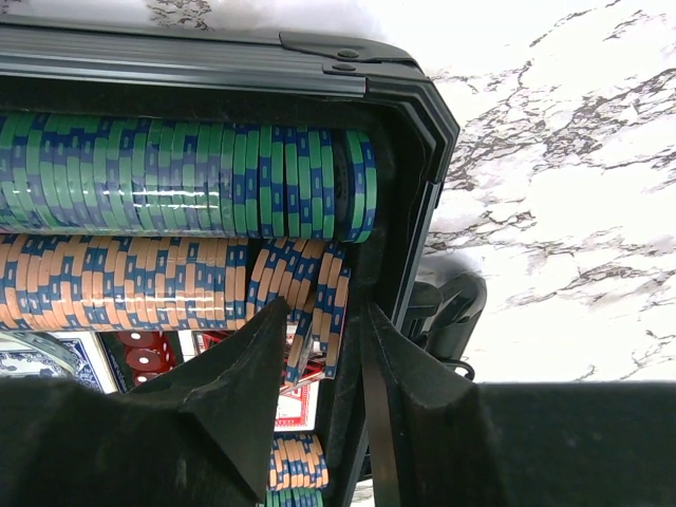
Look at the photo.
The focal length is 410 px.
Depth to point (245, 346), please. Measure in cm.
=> 9.8 cm
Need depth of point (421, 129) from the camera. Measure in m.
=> 0.108 m
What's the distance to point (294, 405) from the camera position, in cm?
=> 22.5 cm
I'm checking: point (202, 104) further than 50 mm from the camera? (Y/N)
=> Y
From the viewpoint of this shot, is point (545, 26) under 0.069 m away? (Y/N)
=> N
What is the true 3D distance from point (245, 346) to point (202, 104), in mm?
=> 66 mm
